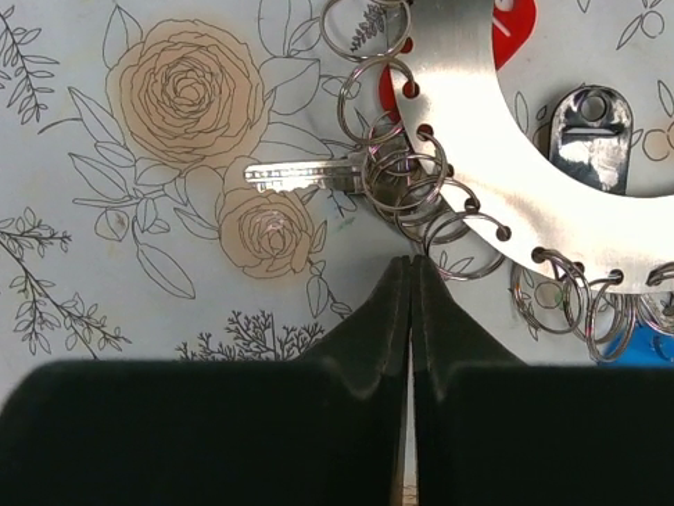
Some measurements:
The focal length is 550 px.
### Is it accurate to tell a viewer of this photo that the blue tag located at (652, 350) sits on the right side of the red tag located at (516, 6)?
yes

### In the camera view, does sliding the blue tag located at (652, 350) toward the red tag located at (516, 6) mean moving it left or right?
left

